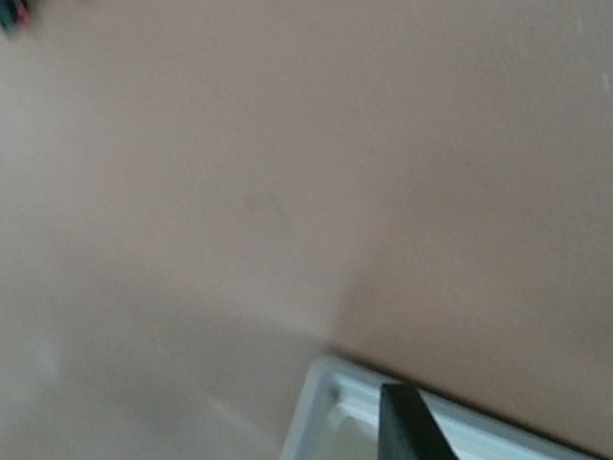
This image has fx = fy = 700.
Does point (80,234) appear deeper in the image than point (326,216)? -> Yes
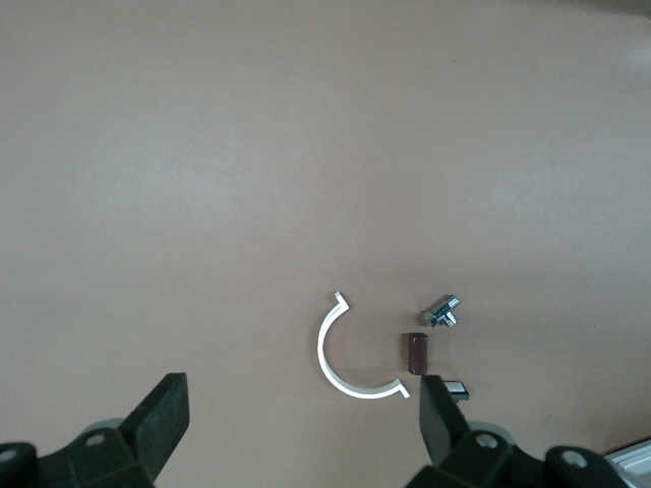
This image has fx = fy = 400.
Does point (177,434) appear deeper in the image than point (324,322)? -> No
